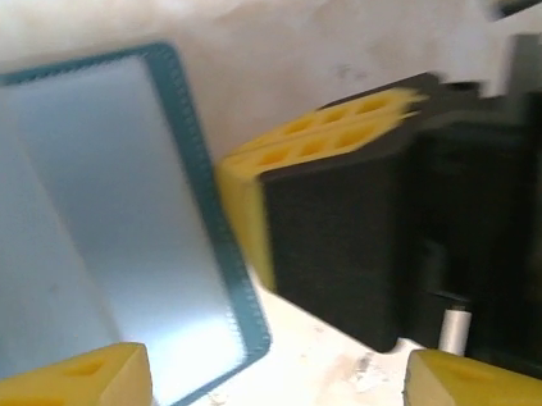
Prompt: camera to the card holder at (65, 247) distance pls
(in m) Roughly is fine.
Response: 0.13 meters

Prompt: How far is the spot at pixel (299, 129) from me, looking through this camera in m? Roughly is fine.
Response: 0.14 meters

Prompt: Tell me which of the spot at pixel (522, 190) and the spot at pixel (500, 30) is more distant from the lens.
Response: The spot at pixel (500, 30)

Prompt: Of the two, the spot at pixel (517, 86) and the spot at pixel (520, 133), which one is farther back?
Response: The spot at pixel (517, 86)

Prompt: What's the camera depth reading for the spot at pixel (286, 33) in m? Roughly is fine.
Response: 0.18 meters

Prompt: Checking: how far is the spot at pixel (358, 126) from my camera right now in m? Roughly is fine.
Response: 0.12 meters

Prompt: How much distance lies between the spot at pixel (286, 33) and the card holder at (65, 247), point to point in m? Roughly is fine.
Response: 0.10 meters

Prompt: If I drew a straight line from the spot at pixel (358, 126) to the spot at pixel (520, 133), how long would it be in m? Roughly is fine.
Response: 0.04 meters

